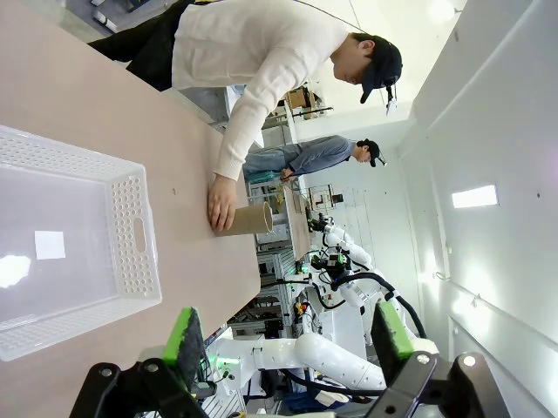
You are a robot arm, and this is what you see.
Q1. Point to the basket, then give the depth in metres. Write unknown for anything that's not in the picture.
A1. [132, 236], 0.450 m

